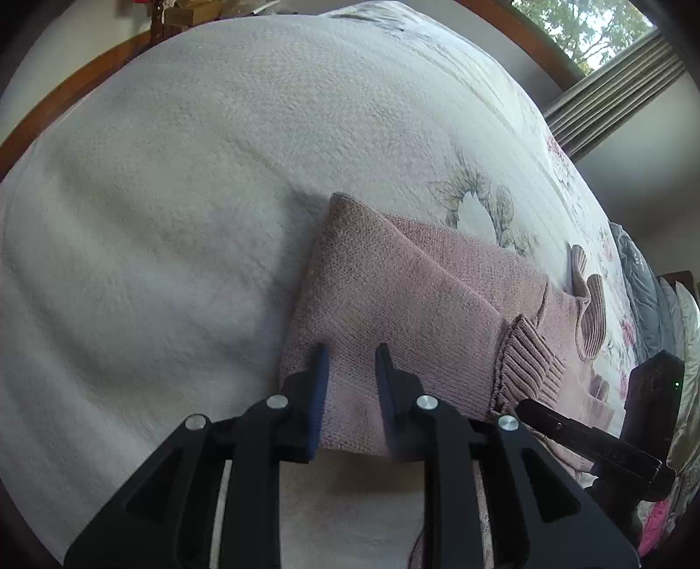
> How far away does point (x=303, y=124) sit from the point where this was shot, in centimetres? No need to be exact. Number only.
16
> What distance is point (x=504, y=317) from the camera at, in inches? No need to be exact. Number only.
8
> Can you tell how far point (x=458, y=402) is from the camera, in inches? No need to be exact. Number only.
6
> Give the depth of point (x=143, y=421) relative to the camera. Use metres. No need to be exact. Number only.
0.09
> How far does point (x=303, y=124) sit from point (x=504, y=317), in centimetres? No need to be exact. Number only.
21
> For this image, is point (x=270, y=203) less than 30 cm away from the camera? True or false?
True.
